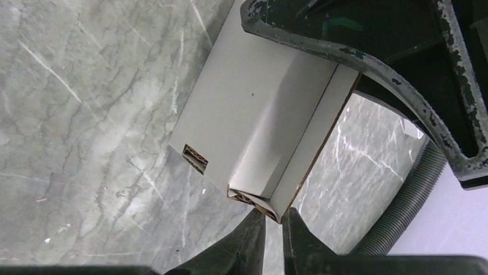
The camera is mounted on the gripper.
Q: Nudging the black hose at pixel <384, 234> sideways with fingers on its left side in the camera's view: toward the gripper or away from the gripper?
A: Away from the gripper.
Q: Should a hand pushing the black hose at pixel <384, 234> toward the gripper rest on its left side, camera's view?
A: No.
